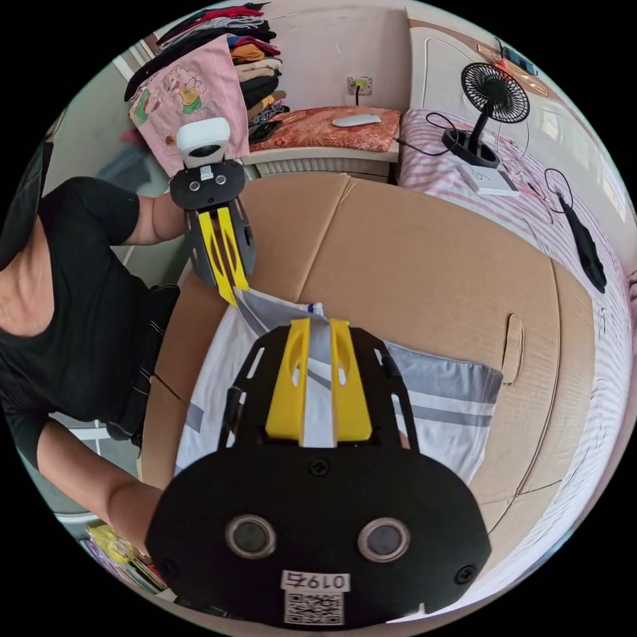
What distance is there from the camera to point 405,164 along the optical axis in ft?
1.46

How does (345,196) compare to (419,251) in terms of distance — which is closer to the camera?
(419,251)

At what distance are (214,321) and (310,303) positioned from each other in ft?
0.69

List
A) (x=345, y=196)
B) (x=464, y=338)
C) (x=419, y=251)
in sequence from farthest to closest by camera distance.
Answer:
(x=345, y=196), (x=419, y=251), (x=464, y=338)

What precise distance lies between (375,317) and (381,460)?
262 mm

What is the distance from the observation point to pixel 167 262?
4.307 feet

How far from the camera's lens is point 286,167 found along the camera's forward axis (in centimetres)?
73.5

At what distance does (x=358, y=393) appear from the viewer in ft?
0.24

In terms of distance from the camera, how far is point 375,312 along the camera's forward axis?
29.5 cm

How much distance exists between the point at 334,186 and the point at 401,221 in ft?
0.62

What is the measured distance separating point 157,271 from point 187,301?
1488mm

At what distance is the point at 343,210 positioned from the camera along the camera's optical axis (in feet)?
1.18

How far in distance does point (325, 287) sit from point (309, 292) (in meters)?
0.03

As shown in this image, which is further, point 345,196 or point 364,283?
point 345,196

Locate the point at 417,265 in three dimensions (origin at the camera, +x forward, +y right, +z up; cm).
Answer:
(30.4, 17.7, 10.4)

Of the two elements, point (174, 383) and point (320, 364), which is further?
point (174, 383)

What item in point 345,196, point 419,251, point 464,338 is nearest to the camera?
point 464,338

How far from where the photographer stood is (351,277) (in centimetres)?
31.6

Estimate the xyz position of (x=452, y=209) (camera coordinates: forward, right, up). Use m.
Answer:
(0.328, 0.312, 0.268)

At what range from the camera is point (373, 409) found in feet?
0.22

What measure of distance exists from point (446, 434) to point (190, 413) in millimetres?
471

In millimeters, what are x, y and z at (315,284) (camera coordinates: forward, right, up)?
(322, -10, 66)

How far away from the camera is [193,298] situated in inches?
15.04
